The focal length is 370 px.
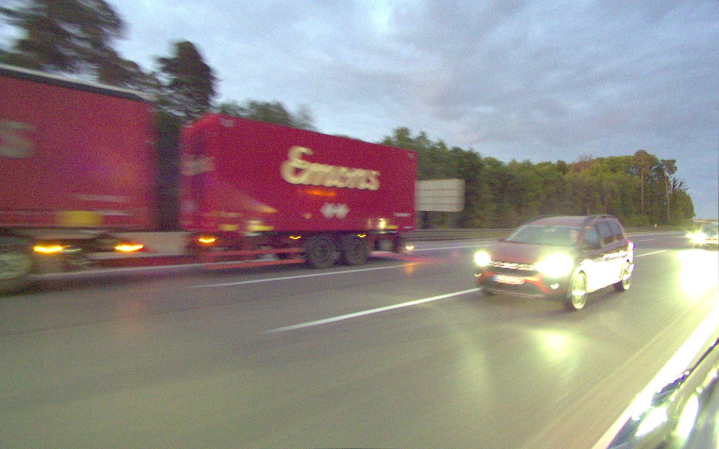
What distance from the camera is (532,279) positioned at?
6.36 metres

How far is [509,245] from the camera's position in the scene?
7.18m

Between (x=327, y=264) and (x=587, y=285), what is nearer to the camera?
(x=587, y=285)

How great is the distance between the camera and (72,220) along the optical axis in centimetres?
724

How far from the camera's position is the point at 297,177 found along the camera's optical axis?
10.4 metres

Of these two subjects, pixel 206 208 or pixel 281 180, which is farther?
pixel 206 208

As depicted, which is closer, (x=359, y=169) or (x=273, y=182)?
(x=273, y=182)

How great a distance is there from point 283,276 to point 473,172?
61.7 m

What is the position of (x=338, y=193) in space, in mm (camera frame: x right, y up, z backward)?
(-494, 788, -11363)

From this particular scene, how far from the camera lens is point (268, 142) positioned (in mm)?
9843

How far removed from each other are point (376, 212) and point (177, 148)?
249 inches

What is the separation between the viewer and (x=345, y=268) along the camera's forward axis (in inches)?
436

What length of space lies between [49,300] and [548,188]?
87.1 meters

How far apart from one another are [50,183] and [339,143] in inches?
276

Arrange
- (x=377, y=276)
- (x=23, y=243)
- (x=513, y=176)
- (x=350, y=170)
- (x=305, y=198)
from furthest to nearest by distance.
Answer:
(x=513, y=176) > (x=350, y=170) > (x=305, y=198) > (x=377, y=276) > (x=23, y=243)

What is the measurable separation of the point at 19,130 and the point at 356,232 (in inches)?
346

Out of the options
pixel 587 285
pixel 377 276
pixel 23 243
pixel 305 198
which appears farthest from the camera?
pixel 305 198

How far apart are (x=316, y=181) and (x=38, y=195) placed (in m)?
6.26

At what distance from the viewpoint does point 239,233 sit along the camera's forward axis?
10.1m

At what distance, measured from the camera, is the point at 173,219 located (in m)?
8.42

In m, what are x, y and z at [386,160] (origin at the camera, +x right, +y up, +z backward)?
(1.08, 1.95, -12.67)

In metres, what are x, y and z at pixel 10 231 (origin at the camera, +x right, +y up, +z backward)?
(-6.80, -0.21, -7.34)

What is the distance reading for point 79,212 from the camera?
732cm
